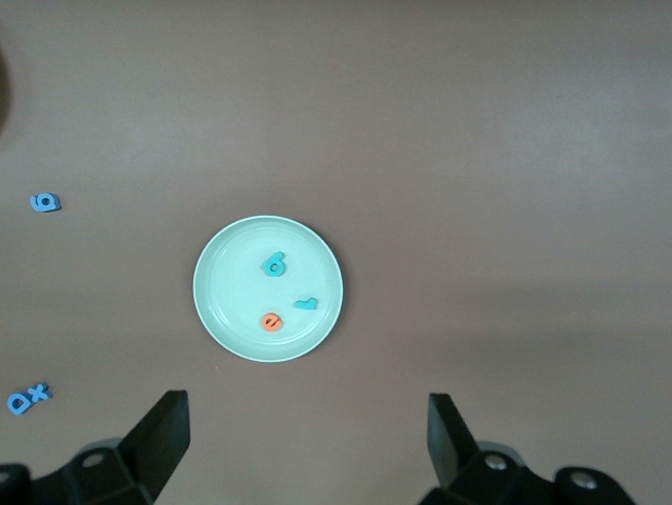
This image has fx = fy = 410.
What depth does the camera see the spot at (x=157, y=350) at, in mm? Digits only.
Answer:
583
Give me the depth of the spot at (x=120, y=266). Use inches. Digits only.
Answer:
22
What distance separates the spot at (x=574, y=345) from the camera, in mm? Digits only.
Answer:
560
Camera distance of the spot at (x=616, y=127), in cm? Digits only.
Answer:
52
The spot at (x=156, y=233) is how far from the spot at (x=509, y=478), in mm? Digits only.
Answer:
550
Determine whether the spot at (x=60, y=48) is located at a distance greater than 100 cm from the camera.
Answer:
Nope
